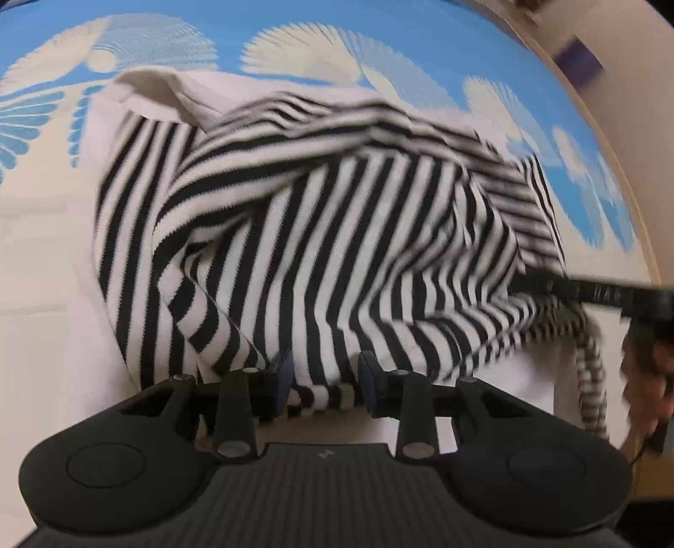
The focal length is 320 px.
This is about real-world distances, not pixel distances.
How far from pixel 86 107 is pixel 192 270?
20.4 centimetres

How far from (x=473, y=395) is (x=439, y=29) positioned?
70.6cm

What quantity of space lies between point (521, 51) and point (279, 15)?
955 millimetres

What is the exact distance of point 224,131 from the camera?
0.167 meters

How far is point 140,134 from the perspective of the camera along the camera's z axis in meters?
0.180

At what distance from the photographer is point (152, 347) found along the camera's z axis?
0.490ft

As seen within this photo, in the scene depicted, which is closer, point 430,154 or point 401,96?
point 430,154

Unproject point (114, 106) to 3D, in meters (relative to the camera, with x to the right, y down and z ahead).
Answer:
(-0.175, -0.143, 0.179)

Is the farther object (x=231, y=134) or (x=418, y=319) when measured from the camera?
(x=418, y=319)

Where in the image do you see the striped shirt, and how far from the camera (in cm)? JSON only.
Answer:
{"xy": [337, 235], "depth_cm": 18.6}

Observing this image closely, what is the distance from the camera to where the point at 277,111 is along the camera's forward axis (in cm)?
18.2

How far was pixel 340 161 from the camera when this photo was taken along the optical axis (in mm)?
184

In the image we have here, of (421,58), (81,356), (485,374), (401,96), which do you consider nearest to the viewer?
(81,356)

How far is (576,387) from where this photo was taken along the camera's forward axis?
263 mm

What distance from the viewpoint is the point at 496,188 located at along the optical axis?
244mm

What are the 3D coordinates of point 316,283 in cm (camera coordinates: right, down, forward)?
(-0.8, 0.1, 18.4)

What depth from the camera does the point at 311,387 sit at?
6.56 inches

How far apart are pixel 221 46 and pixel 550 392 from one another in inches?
19.79
